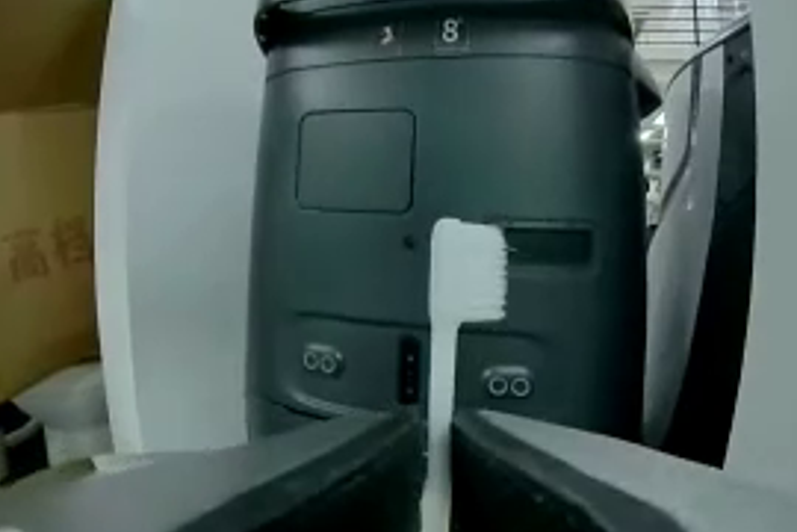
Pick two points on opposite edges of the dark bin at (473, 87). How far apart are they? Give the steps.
True size ≈ 47.9 cm
Edge pixels: (257, 188), (641, 194)
Size in the image = √((641 − 257)² + (194 − 188)²) = 384 px
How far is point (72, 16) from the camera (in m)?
0.548
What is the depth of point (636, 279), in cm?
49.1
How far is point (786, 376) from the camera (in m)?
0.255
